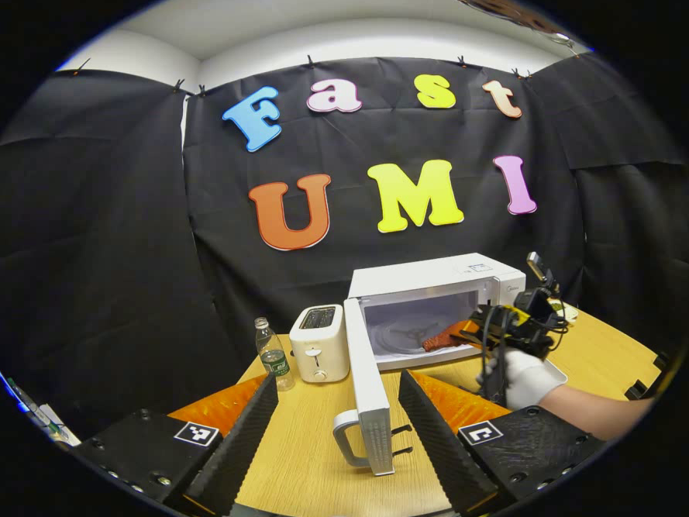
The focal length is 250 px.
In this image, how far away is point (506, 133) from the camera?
782 millimetres

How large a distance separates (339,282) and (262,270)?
0.921 ft

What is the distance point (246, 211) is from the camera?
2.729 ft

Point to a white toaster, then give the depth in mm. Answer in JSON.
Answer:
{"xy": [318, 344], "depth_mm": 499}

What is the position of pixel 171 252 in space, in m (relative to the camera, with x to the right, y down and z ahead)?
(-0.585, -0.030, 0.693)

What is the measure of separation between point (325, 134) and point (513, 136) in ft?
2.69

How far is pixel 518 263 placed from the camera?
84.5cm

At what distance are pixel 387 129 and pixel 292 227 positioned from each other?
57.2cm

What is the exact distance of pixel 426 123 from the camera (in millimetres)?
827

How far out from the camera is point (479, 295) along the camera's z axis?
1.534 ft

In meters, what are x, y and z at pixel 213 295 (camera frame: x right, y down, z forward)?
(-0.490, 0.154, 0.825)

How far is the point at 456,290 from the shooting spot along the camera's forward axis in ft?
1.54

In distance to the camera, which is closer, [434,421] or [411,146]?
[434,421]

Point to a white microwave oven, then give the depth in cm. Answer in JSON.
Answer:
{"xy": [438, 283], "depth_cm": 48.6}

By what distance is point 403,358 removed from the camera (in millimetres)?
524

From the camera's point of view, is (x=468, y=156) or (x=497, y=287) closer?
(x=497, y=287)

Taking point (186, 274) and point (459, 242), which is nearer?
point (186, 274)

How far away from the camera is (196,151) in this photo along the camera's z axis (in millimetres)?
760

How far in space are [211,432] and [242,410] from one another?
29mm

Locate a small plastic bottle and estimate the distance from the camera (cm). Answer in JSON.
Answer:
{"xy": [271, 356], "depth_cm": 48.2}

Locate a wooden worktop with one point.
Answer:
(315,458)
